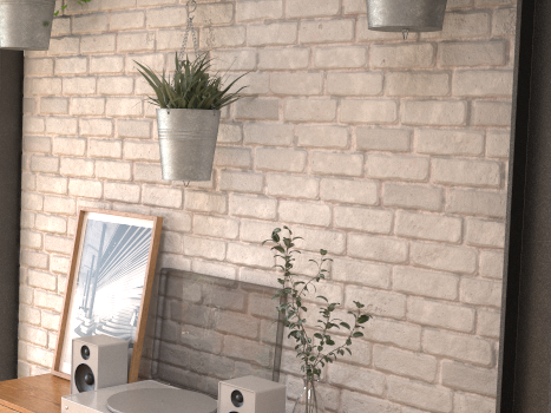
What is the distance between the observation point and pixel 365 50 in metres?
2.77

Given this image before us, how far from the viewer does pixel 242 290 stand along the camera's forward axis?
309 centimetres

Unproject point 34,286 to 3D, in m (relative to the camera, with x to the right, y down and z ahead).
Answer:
(-0.89, 0.30, 3.82)

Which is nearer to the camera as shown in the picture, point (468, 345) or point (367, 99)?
point (468, 345)

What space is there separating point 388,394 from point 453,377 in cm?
21

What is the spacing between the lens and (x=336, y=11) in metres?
2.83

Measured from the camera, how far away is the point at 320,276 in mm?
2762

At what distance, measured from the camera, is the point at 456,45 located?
2.59m

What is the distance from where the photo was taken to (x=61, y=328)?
3.51 meters

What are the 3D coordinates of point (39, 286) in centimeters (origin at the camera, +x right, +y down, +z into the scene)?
(-87, 29, 380)

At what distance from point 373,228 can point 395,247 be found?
8 cm

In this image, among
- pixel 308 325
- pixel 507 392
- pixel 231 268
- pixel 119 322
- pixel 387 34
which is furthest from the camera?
pixel 119 322

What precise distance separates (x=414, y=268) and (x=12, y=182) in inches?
70.1

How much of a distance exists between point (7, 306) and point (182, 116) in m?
1.39

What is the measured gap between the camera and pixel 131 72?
3408mm

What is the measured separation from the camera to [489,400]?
101 inches

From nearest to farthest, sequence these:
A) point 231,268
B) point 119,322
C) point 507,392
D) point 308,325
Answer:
point 507,392 → point 308,325 → point 231,268 → point 119,322

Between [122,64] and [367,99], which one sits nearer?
[367,99]

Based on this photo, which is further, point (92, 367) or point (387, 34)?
point (92, 367)

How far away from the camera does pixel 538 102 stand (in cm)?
240

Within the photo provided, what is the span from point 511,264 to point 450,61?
0.53 m

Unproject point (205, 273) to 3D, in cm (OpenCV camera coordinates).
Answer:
(-21, 20, 320)

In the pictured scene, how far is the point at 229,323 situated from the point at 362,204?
60 cm
